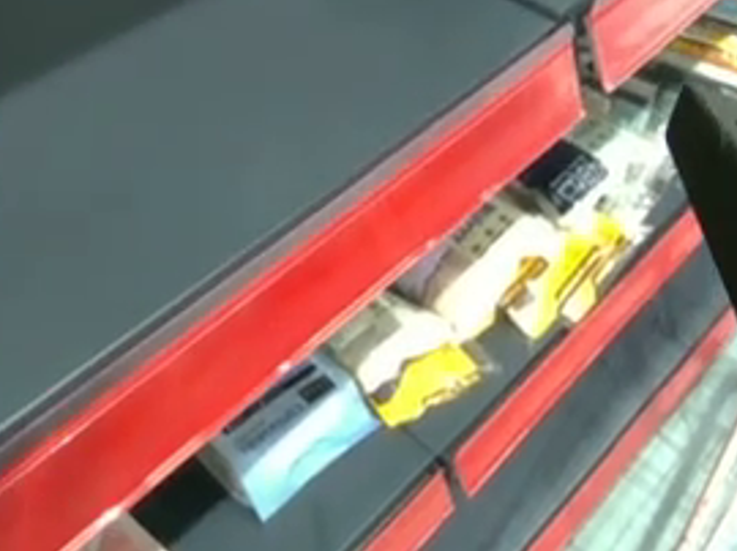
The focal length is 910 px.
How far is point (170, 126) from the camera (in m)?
0.380
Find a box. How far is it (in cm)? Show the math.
Pixel: (309, 421)
Edges: (227, 487), (353, 383)
Span in the image = sqrt((353 - 227)^2 + (487 - 383)^2) = 163 px
Actual span: about 12.7 cm
Distance from the camera = focal length * actual span / span in the image = 910 * 12.7 / 163 = 70.9 cm
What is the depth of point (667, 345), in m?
1.213
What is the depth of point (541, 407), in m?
0.795
